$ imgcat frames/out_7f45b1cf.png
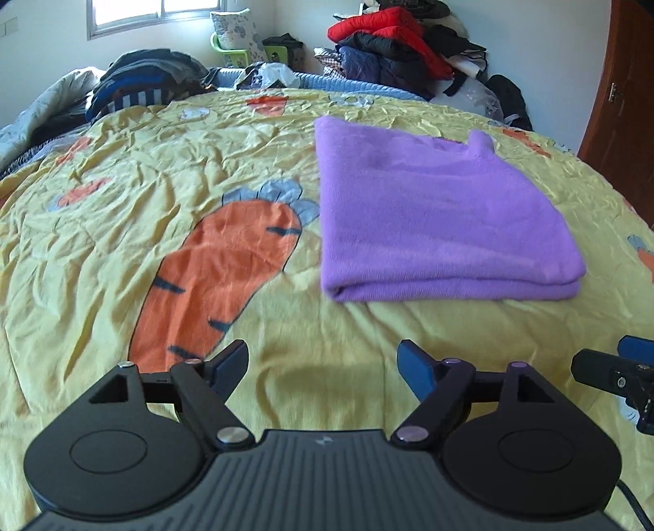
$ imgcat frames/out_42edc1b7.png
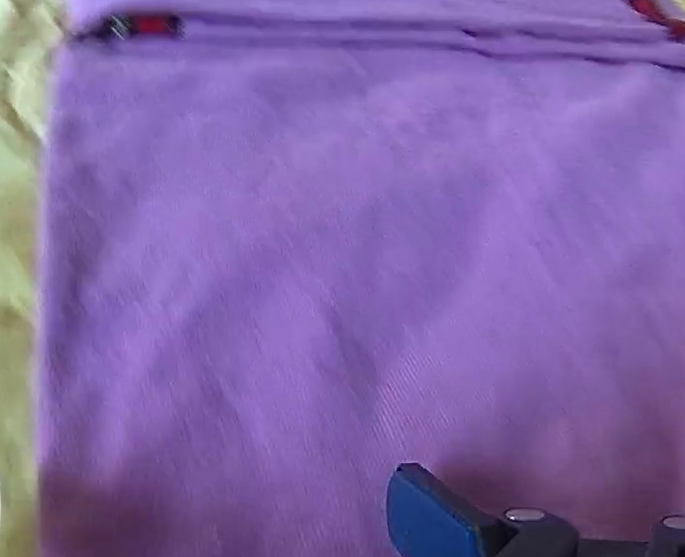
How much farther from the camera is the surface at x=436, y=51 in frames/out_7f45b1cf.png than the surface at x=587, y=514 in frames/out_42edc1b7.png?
103.8 cm
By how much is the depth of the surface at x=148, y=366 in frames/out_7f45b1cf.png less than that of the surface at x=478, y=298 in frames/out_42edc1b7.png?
7.9 cm
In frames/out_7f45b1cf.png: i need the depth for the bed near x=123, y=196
27.4 cm
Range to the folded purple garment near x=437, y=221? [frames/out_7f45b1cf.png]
22.2 cm
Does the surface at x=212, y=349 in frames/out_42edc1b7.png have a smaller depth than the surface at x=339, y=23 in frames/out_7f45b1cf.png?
yep
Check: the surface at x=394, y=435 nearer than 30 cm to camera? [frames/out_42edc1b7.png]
yep
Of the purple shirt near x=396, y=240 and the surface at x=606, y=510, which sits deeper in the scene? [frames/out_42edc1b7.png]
the purple shirt near x=396, y=240
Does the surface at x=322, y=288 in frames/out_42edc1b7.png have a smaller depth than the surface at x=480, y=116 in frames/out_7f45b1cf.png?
yep
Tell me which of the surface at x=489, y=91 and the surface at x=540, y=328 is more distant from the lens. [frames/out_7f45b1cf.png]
the surface at x=489, y=91
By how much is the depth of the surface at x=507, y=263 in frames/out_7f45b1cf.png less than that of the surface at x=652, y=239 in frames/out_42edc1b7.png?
7.5 cm
